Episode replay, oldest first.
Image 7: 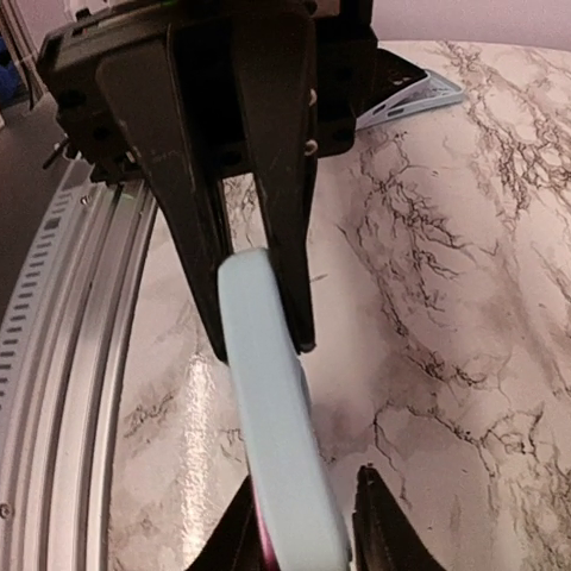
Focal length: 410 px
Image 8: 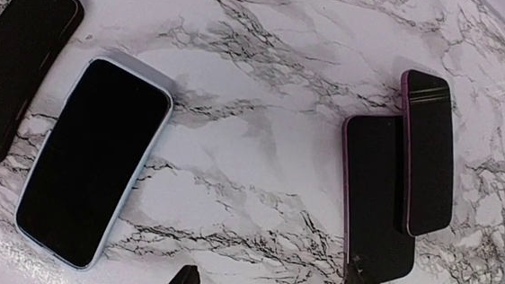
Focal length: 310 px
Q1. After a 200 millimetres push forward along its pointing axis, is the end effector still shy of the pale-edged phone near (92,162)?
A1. No.

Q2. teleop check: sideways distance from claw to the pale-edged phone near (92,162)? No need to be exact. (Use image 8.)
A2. 124 millimetres to the left.

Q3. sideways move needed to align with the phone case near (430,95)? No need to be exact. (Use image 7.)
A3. 129 millimetres to the right.

